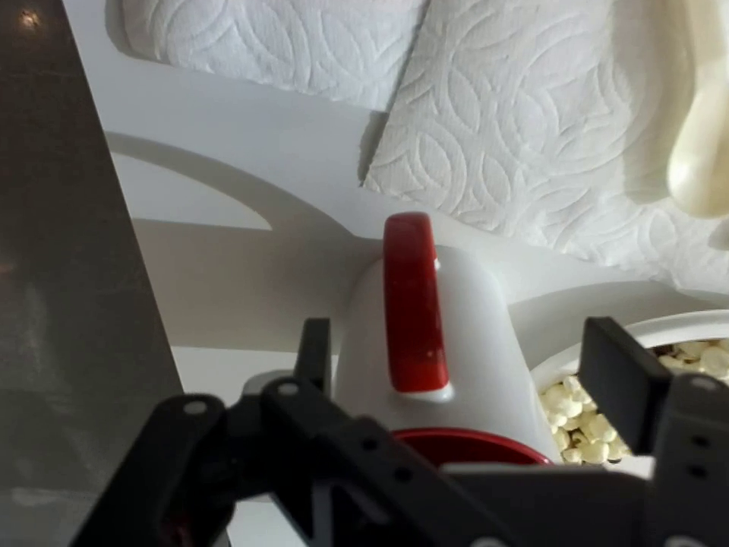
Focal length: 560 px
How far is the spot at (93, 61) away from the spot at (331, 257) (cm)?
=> 12.2 cm.
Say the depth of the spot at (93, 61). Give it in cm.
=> 20.8 cm.
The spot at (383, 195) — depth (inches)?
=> 9.2 in.
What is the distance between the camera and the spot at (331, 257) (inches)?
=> 10.0 in.
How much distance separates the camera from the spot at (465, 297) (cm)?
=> 21.2 cm.
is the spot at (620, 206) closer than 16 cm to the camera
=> No.
